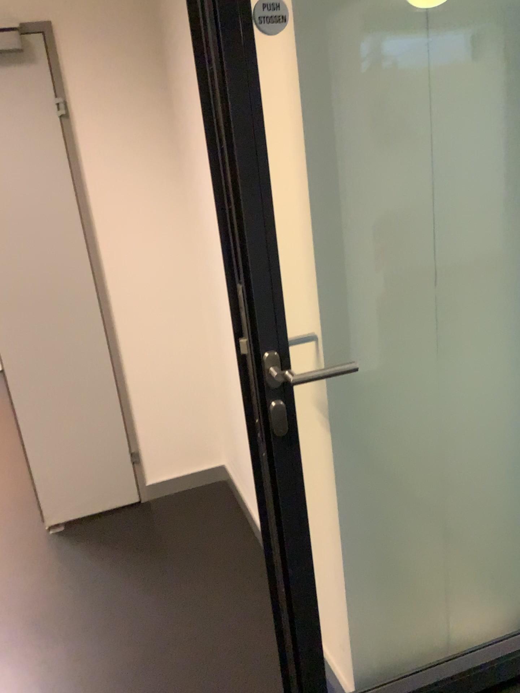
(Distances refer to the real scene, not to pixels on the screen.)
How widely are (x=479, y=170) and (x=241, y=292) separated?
61cm

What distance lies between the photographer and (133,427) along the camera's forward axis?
2635 millimetres

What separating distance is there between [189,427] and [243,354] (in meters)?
1.73

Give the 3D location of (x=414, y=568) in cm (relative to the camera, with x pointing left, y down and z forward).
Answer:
(-40, 58, 147)

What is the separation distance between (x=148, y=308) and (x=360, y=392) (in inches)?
57.2

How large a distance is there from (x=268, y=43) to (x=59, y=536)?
7.26ft

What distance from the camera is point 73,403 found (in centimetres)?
251

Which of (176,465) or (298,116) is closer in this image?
(298,116)

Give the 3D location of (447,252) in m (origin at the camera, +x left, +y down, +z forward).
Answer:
(-0.41, -0.19, 1.27)

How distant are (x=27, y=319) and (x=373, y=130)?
1.71 meters

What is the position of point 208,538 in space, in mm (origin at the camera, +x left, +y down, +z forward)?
(208, 826, 2391)

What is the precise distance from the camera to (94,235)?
2.38 metres

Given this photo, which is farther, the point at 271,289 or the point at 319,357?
the point at 319,357

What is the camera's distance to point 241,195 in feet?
3.26

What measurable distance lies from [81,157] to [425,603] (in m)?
1.97

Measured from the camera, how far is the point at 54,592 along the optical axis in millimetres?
2182

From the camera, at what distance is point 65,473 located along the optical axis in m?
2.57

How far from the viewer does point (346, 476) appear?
1.33 meters

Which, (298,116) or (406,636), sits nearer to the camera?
(298,116)

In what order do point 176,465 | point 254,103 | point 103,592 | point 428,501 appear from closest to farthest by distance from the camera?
point 254,103 → point 428,501 → point 103,592 → point 176,465

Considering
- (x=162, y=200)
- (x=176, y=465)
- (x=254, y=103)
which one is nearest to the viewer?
(x=254, y=103)

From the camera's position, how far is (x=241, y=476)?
2.69 metres

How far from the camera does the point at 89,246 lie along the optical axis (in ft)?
7.80
